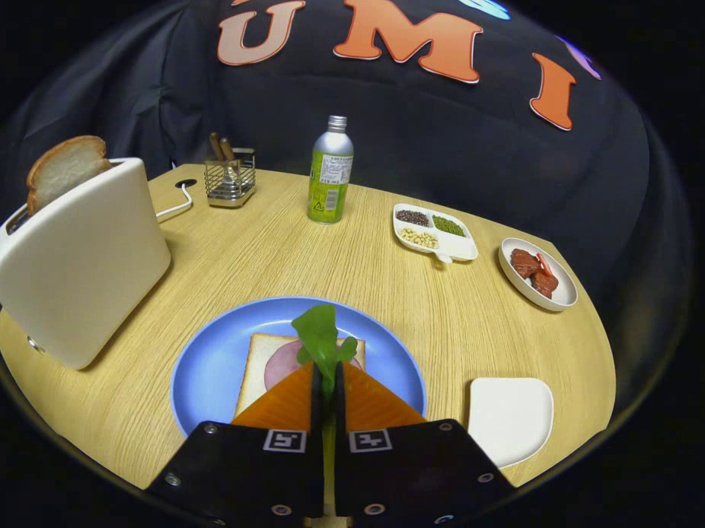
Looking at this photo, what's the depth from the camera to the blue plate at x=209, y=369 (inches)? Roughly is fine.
7
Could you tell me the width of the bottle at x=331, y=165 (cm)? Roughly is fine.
6
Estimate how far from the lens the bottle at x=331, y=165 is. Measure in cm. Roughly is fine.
34
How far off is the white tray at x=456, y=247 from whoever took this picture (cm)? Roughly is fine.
38
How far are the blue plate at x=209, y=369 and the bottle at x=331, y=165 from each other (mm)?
332
